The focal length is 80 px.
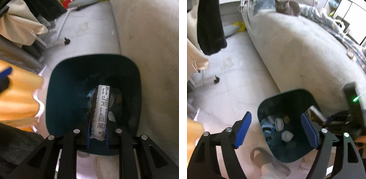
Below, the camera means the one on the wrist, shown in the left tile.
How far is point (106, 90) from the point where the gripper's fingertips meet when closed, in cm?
4.4

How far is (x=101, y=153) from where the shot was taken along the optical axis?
0.138 metres

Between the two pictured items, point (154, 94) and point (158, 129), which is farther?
point (154, 94)

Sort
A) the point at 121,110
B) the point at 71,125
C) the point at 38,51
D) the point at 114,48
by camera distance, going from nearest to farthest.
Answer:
1. the point at 71,125
2. the point at 121,110
3. the point at 114,48
4. the point at 38,51

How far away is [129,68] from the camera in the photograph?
16.6 cm

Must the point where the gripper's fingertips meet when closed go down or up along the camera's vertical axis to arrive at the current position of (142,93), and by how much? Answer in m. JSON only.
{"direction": "up", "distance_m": 0.035}

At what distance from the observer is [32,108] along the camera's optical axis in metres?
0.513

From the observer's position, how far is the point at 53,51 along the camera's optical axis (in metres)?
0.624

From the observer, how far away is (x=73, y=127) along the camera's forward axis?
0.286 m

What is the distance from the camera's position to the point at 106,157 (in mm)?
144

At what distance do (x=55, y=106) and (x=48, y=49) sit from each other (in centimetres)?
66.3

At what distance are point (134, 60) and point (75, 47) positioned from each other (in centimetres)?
50.4

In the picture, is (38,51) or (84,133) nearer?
(84,133)

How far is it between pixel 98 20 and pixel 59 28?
0.386m

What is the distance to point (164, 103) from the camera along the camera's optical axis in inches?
2.48

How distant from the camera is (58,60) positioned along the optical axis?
1.910ft

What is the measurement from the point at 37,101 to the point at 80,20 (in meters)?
0.833

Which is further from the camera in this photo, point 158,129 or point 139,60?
point 139,60

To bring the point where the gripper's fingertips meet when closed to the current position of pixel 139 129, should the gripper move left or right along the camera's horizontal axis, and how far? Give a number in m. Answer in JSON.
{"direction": "right", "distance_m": 0.075}

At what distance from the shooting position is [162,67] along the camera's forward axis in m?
0.065

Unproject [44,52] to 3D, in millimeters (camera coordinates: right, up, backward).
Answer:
(-423, 348, -658)

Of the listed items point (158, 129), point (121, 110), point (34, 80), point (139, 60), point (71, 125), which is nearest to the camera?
point (158, 129)

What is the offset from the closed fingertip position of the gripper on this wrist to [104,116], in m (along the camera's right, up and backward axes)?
(0.004, 0.011, 0.034)

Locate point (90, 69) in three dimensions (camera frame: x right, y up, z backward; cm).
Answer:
(0.3, 6.0, -24.6)

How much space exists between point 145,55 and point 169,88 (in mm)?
74

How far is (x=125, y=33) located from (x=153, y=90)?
0.688ft

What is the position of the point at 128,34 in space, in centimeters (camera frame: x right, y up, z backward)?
(9.9, 14.9, -17.5)
